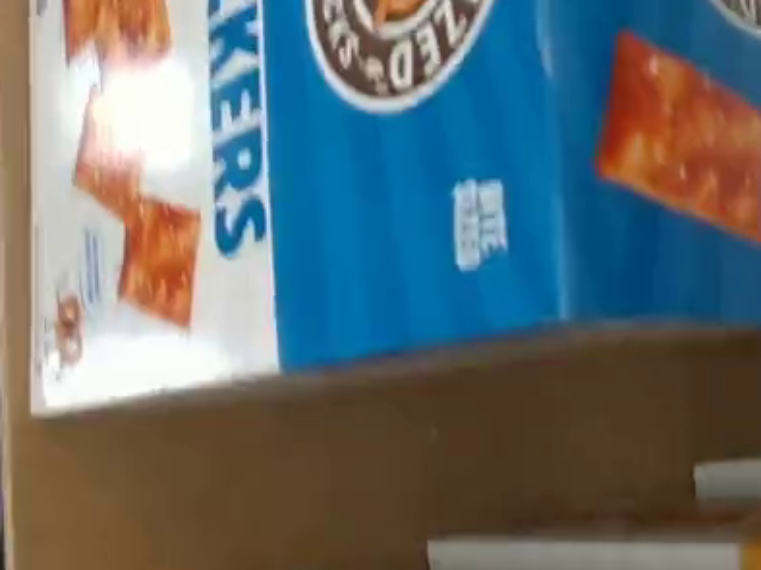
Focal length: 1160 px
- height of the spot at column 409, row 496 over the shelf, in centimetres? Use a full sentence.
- Measured up from the shelf, the spot at column 409, row 496 is at 0.0 cm.
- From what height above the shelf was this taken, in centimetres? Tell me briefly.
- The lens's height over the shelf is 33.1 cm.
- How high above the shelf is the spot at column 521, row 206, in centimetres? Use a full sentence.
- Relative to the shelf, the height of the spot at column 521, row 206 is 20.6 cm.
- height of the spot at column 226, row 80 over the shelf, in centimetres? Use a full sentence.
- Measured up from the shelf, the spot at column 226, row 80 is at 12.0 cm.
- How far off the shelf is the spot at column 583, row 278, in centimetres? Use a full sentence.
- The spot at column 583, row 278 is 21.4 cm above the shelf.
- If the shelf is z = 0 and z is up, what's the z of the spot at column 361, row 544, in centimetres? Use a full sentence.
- Measured up from the shelf, the spot at column 361, row 544 is at 0.0 cm.
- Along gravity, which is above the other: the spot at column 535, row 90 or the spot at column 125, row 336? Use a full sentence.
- Of the spot at column 535, row 90 and the spot at column 125, row 336, the spot at column 535, row 90 is higher.
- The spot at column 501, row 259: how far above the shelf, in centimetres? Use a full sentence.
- The spot at column 501, row 259 is 20.0 cm above the shelf.
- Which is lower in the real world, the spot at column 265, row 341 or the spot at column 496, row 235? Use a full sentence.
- The one that's lower is the spot at column 265, row 341.
